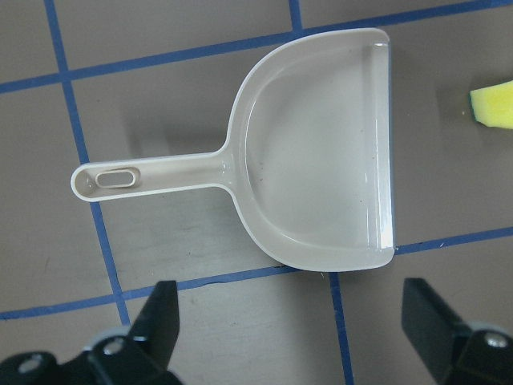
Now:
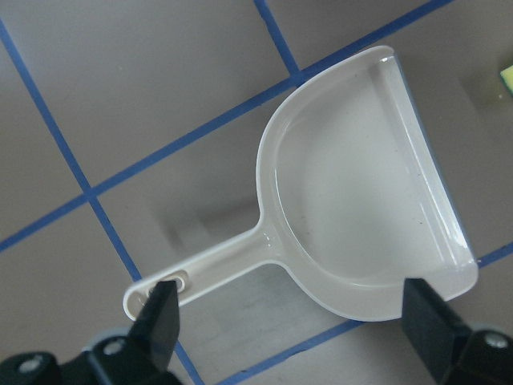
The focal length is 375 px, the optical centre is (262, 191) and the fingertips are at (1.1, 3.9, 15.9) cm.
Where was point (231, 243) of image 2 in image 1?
[189, 158]
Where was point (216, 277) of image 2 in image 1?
[166, 185]
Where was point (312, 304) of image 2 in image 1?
[244, 242]
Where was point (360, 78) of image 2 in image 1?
[352, 54]
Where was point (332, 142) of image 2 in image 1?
[309, 103]
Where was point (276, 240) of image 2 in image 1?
[231, 170]
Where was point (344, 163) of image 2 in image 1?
[313, 126]
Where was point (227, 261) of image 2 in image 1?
[181, 173]
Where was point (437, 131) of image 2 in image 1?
[401, 126]
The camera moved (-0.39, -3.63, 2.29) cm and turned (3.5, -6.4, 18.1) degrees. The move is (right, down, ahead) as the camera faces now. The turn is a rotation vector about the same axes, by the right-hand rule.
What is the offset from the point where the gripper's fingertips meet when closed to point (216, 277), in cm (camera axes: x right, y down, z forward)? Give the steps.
Match in image 1: (166, 185)
Lens distortion: small
Without the rotation = (166, 185) rotated by (-3.5, 6.4, -18.1) degrees = (215, 231)
Disparity in y = 231 - 277 = -46 px
Pixels from centre = 231 - 191 = 40 px
Depth = (focal length × move down - pixels from centre × move ahead) / disparity = (375 × (-3.63) - 40 × 2.29) / (-46) = (-1361.25 - 91.6) / (-46) = -1452.85 / (-46) = 31.6 cm
Right of the camera = (x - centre x) × depth / focal length = (216 - 262) × 31.6 / 375 = -3.9 cm
Down from the camera = (y - centre y) × depth / focal length = (277 - 191) × 31.6 / 375 = 7.2 cm
Offset = (right, down, depth) - fingertips = (-3.9, 7.2, 31.6) - (1.1, 3.9, 15.9) = (-5.0, 3.3, 15.7) cm
Between the fingers? no
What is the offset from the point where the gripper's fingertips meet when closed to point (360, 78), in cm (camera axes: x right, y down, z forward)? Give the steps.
Match in image 1: (352, 54)
Lens distortion: small
Without the rotation = (352, 54) rotated by (-3.5, 6.4, -18.1) degrees = (350, 48)
Disparity in y = 48 - 78 = -30 px
Pixels from centre = 48 - 191 = -143 px
Depth = (focal length × move down - pixels from centre × move ahead) / disparity = (375 × (-3.63) - (-143) × 2.29) / (-30) = (-1361.25 - (-327.47)) / (-30) = -1033.78 / (-30) = 34.5 cm
Right of the camera = (x - centre x) × depth / focal length = (360 - 262) × 34.5 / 375 = 9.0 cm
Down from the camera = (y - centre y) × depth / focal length = (78 - 191) × 34.5 / 375 = -10.4 cm
Offset = (right, down, depth) - fingertips = (9.0, -10.4, 34.5) - (1.1, 3.9, 15.9) = (7.9, -14.3, 18.6) cm
Between the fingers? no
